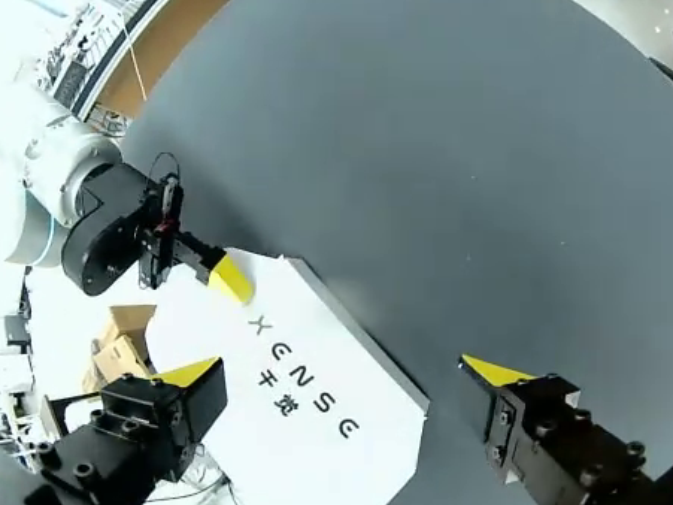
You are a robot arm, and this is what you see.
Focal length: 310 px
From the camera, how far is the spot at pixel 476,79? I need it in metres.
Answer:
Depth: 0.277 m.
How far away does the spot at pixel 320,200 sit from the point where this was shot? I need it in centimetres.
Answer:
The depth is 32.8 cm.
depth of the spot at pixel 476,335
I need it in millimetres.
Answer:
The depth is 259 mm.
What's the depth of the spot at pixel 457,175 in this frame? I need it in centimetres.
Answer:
It's about 27.9 cm away.
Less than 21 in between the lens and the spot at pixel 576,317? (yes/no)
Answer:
yes
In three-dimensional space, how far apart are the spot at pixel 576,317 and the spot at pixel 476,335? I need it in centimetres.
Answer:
That's roughly 10.2 cm.
